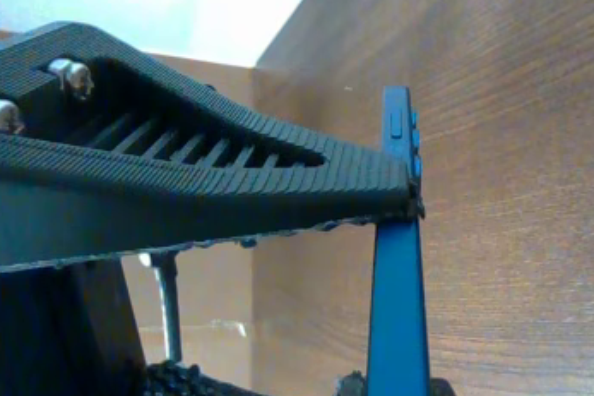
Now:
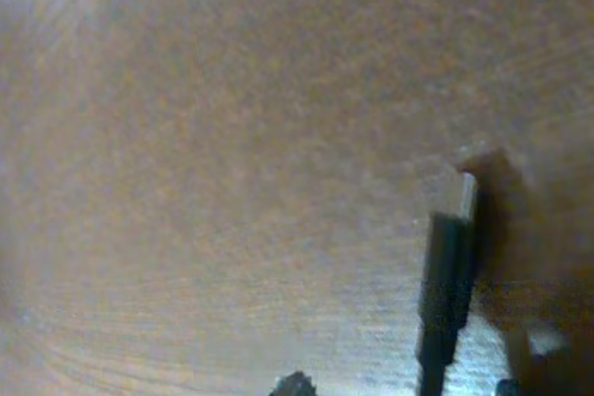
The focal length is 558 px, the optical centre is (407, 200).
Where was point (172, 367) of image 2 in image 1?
[492, 342]
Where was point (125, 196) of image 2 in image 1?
[481, 229]
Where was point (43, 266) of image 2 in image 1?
[364, 270]
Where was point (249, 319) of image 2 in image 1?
[581, 309]
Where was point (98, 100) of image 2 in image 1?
[473, 168]
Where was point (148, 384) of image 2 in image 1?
[461, 354]
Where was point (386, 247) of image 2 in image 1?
out of view
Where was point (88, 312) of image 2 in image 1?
hidden
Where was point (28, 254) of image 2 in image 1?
[347, 261]
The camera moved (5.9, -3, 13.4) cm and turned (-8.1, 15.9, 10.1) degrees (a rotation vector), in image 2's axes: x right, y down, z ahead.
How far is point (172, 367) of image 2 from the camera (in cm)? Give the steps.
Match in image 1: (492, 342)
Lens distortion: small
With the camera's turn undone = (492, 342) rotated by (8.1, -15.9, -10.1) degrees = (353, 257)
Shift in x = 353 − 172 = 181 px
Pixels from centre = 353 − 407 = -54 px
Depth = (focal length × move right − pixels from centre × move ahead) / shift = (558 × 5.9 − (-54) × 13.4) / 181 = (3292.2 − (-723.6)) / 181 = 4015.8 / 181 = 22.2 cm
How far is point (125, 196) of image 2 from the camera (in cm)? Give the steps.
Match in image 1: (481, 229)
Lens distortion: small
With the camera's turn undone = (481, 229) rotated by (8.1, -15.9, -10.1) degrees = (323, 150)
Shift in x = 323 − 125 = 198 px
Pixels from centre = 323 − 407 = -84 px
Depth = (focal length × move right − pixels from centre × move ahead) / shift = (558 × 5.9 − (-84) × 13.4) / 198 = (3292.2 − (-1125.6)) / 198 = 4417.8 / 198 = 22.3 cm
